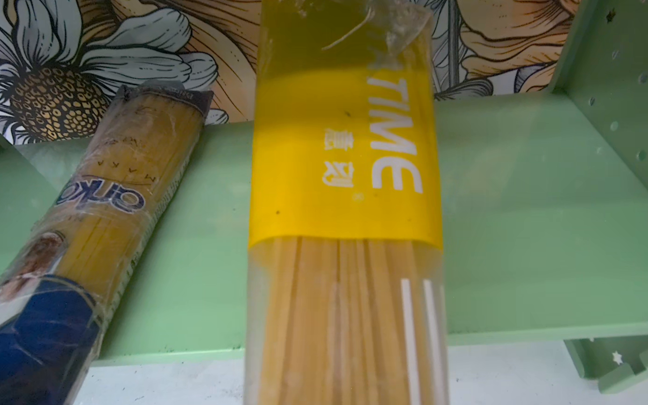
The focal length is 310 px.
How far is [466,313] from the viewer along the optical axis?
14.6 cm

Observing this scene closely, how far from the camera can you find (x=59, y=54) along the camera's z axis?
0.317m

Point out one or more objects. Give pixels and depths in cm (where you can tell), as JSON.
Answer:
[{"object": "blue-gold windowed pack", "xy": [97, 224], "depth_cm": 18.0}, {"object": "yellow clear pack", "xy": [345, 171]}]

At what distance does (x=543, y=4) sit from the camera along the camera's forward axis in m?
0.290

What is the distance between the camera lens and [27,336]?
134mm

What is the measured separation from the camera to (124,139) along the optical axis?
8.91 inches

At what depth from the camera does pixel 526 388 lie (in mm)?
221

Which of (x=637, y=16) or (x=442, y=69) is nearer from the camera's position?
(x=637, y=16)

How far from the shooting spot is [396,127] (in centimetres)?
10.8

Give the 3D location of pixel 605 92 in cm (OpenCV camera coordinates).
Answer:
(19.4, -7.0, 21.7)

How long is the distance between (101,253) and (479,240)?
20.6 centimetres

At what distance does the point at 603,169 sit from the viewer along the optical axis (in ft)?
0.644

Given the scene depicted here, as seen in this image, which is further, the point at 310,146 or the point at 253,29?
the point at 253,29

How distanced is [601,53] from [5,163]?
1.567ft

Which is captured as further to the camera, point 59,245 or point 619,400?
point 619,400

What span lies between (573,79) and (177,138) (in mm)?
305

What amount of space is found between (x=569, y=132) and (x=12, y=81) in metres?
0.484

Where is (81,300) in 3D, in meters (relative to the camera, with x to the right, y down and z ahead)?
(-0.115, 0.044, 0.152)
